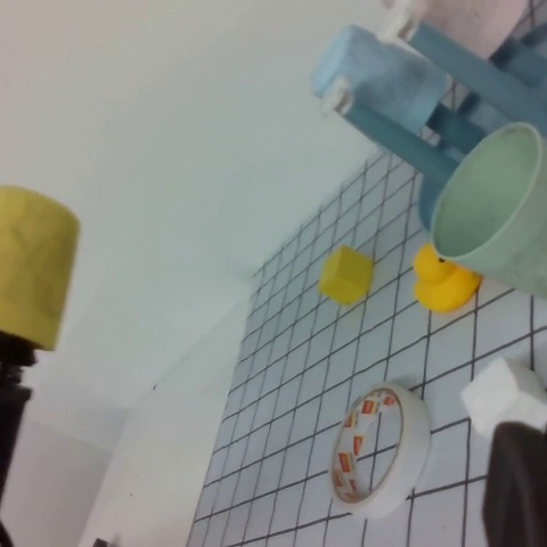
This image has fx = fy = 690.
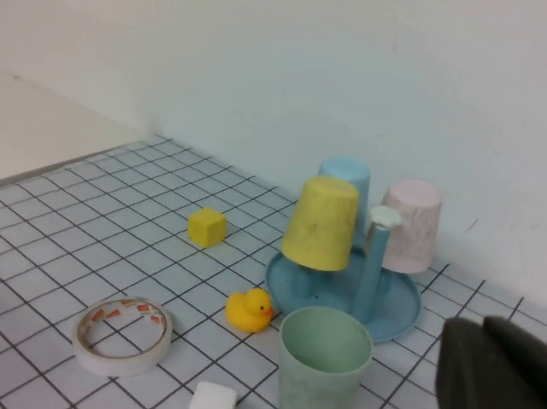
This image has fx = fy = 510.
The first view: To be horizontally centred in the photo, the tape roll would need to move left.
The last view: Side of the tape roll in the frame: left.
